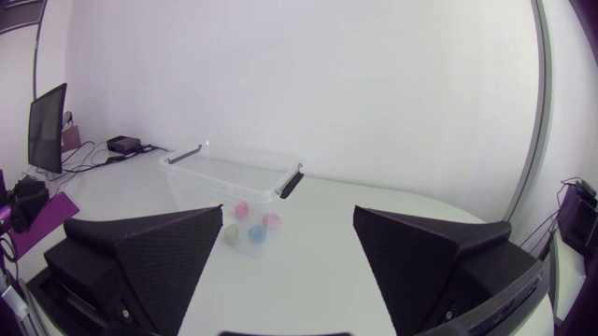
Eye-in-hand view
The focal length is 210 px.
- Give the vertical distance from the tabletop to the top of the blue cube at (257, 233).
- About 8.8 centimetres.
